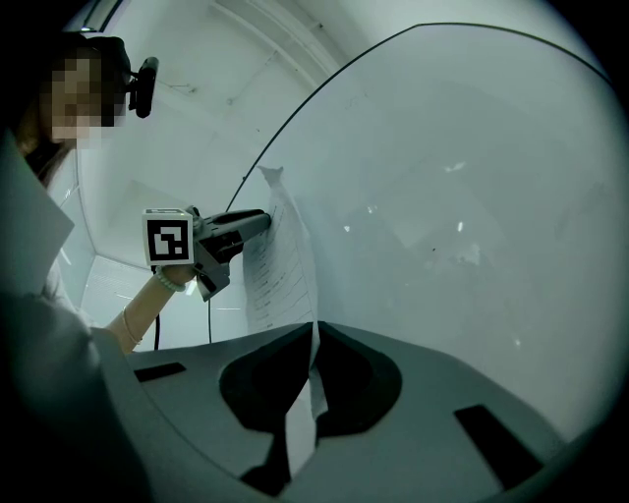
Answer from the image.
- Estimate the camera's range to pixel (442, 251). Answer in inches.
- 3.3 inches
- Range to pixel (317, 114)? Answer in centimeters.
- 26.0 centimeters
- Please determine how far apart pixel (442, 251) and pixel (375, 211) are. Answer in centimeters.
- 6.4 centimeters
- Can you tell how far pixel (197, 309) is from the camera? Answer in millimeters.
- 2278 millimeters
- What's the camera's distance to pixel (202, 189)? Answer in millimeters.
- 2179 millimeters
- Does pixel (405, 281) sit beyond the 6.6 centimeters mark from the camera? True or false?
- true
